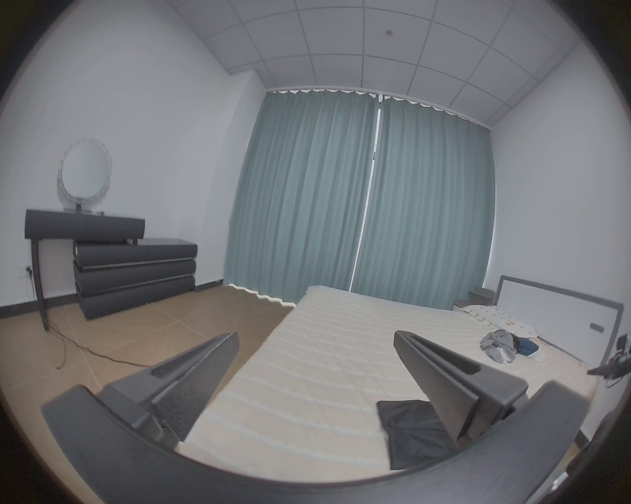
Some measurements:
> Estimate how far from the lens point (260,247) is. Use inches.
About 79.7 inches.
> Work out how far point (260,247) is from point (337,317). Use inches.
I'd say 55.5 inches.
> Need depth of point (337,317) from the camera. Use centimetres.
Around 94.0 centimetres.
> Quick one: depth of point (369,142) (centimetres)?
About 172.8 centimetres from the camera.
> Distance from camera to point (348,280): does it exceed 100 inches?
No.
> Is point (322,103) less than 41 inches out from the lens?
No.
